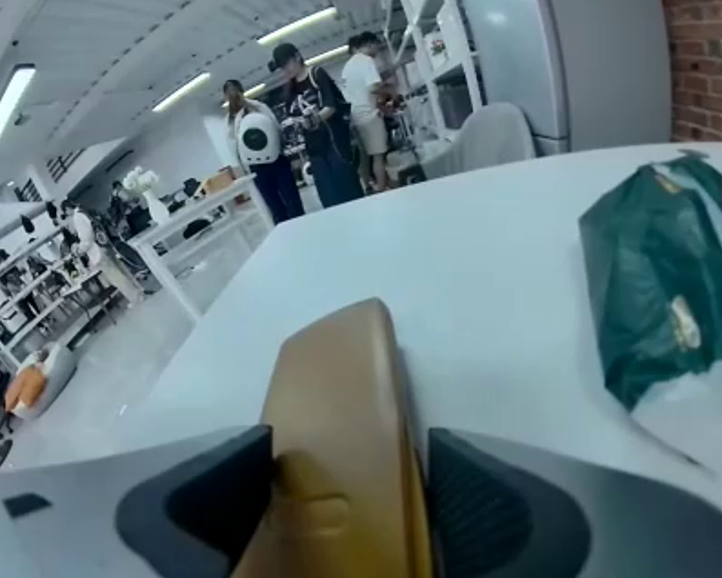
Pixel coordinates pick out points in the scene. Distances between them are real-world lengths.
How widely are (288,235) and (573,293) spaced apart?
376 mm

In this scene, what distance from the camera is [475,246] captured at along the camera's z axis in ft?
0.775

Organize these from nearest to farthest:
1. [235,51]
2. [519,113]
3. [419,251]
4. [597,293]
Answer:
[597,293] < [419,251] < [519,113] < [235,51]

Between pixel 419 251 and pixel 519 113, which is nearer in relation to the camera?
pixel 419 251

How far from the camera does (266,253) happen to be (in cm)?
38.6

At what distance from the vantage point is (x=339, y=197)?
2248mm

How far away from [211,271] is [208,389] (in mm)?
3184

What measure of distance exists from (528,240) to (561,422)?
16.4cm

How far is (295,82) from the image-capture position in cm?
173.3

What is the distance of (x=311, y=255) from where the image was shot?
329mm

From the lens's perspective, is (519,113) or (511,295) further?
(519,113)

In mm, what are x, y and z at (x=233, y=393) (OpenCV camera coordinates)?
(-92, 76, 181)

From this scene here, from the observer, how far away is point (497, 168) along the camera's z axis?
38.4 cm

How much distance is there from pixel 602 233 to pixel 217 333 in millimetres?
311

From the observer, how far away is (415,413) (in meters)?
0.131

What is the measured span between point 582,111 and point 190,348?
109.2cm

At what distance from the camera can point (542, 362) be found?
0.129 metres

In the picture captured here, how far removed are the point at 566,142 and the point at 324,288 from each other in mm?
902

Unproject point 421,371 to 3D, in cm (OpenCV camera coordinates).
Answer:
(3.4, 4.7, 15.2)

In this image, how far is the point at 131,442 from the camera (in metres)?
0.163

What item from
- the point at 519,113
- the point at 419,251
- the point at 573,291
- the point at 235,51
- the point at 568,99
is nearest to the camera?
the point at 573,291

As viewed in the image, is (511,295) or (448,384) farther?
(511,295)

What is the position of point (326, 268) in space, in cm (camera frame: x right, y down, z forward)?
(-3.7, -2.2, 28.9)
